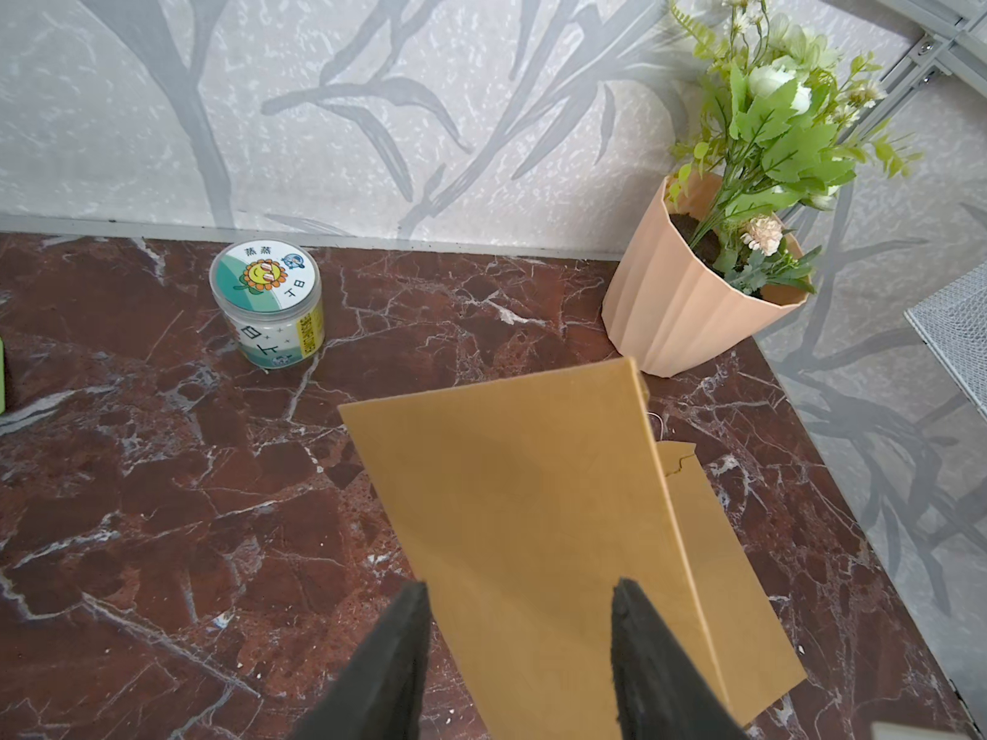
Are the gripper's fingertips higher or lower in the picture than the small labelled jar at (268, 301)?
In the picture, the gripper's fingertips appear lower than the small labelled jar at (268, 301).
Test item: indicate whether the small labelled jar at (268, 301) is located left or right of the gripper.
Going by the photo, left.
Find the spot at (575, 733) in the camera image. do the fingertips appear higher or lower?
The fingertips are higher in the camera image.
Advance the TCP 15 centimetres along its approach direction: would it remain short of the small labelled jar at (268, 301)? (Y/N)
Y
